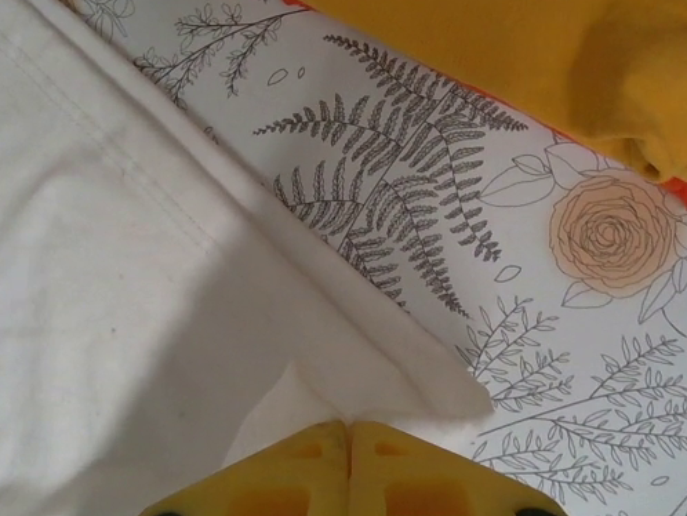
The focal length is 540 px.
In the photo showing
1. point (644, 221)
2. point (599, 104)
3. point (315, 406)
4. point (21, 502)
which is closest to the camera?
point (599, 104)

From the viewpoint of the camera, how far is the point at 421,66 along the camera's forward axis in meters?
0.19

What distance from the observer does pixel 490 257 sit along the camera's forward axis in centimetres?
18.6

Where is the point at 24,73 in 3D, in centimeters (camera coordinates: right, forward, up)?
(-13.3, 21.9, 7.7)

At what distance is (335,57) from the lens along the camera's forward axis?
193mm

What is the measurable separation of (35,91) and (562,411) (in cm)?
23.8

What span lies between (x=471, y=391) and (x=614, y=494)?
0.06 m

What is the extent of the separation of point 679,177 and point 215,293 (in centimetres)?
15.8

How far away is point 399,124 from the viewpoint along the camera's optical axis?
0.624ft

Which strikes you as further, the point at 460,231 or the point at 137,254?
the point at 137,254

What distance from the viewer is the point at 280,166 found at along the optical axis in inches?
7.86

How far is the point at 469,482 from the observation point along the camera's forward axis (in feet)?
0.23

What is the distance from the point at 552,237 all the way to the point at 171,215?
141 millimetres

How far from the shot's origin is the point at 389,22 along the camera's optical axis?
154 mm

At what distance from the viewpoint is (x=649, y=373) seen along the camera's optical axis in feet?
0.58

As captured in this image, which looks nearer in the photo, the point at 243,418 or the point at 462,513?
the point at 462,513

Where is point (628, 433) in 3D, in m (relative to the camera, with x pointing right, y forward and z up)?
(0.095, 0.180, -0.059)

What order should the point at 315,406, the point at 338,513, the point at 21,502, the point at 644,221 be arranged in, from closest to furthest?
the point at 338,513 < the point at 644,221 < the point at 315,406 < the point at 21,502

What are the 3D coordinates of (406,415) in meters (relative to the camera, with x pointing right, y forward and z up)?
(0.022, 0.189, -0.055)

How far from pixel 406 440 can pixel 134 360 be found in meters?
0.16

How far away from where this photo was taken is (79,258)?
218mm
